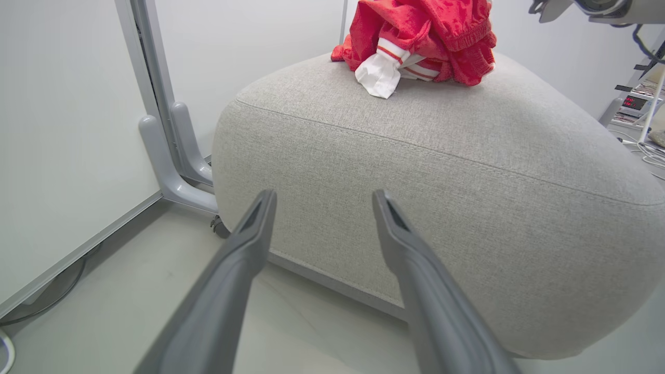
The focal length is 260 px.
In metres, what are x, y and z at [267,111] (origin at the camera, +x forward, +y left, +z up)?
(0.314, 0.077, 0.083)

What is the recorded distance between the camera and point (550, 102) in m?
0.34

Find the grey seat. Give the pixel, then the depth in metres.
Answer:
[442,156], 0.249 metres

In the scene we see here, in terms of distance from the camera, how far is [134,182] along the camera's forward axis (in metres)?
0.48

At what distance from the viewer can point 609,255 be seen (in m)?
0.21

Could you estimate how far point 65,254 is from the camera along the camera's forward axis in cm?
39.3

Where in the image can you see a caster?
[218,228]

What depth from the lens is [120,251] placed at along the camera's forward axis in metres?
0.50

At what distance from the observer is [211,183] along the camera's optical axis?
2.017 feet

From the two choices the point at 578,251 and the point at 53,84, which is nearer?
the point at 578,251

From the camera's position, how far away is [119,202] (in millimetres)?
462

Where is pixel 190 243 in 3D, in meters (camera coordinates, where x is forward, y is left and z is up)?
(0.536, 0.296, -0.136)

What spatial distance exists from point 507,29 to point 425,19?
1128mm

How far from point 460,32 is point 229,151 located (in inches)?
11.94

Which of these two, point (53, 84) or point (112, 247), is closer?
point (53, 84)

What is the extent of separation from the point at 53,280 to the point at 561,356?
30.40 inches

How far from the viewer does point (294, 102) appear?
0.31 meters

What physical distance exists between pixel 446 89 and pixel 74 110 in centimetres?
52.5

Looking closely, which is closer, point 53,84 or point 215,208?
point 53,84

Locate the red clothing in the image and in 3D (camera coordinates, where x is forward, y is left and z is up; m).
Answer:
(426,36), at (0.265, -0.101, 0.150)
